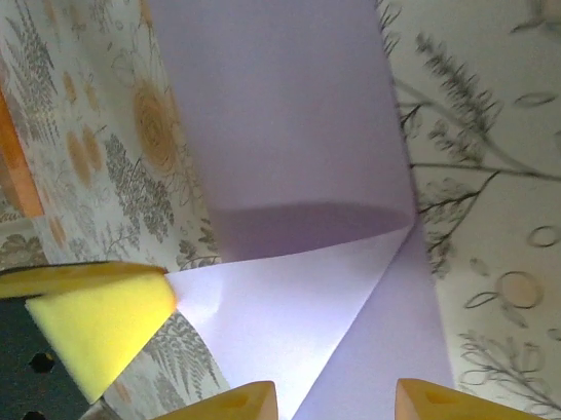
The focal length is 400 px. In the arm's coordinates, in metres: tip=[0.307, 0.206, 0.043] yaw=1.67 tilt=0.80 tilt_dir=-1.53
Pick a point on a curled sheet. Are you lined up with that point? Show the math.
Curled sheet: pixel (282, 82)
Spot straight below the gripper: (415, 340)
Offset right in the picture ≈ -0.049 m
Offset up in the picture ≈ 0.068 m
Picture right, in the arm's axes = (cos(yaw), sin(yaw)) = (cos(1.67), sin(1.67)) = (-0.099, 0.995)
Picture up, in the arm's axes = (-sin(yaw), cos(yaw)) = (-0.995, -0.099)
Move = offset right × picture right + offset up × picture up = -0.049 × (-0.099, 0.995) + 0.068 × (-0.995, -0.099) = (-0.063, -0.055) m
Target = tip + move = (0.307, 0.206) + (-0.063, -0.055) = (0.244, 0.151) m
Length of the move = √((-0.063)² + (-0.055)²) = 0.084 m
Lined up (within 0.02 m)? 0.084 ≥ 0.02, so no
